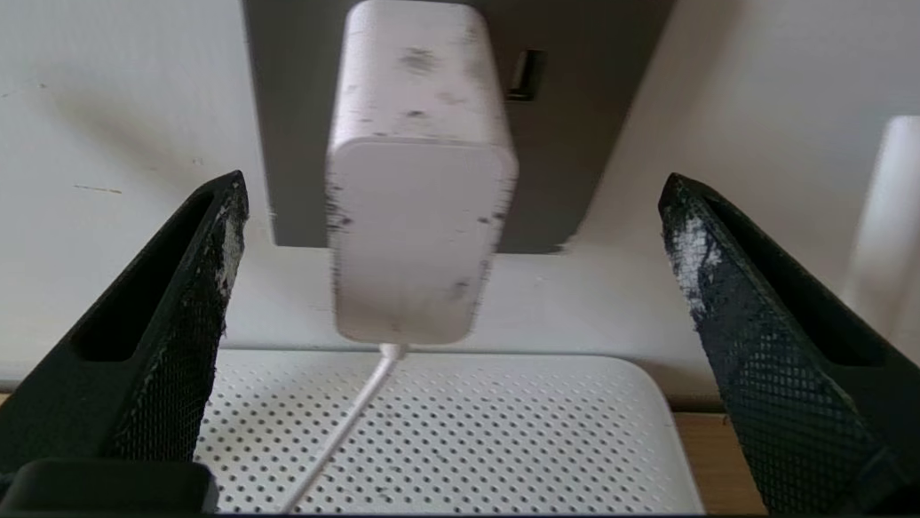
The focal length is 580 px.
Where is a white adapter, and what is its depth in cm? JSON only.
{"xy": [419, 151], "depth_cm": 8.9}
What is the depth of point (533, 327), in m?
0.214
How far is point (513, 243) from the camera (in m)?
0.168
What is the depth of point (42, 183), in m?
0.162
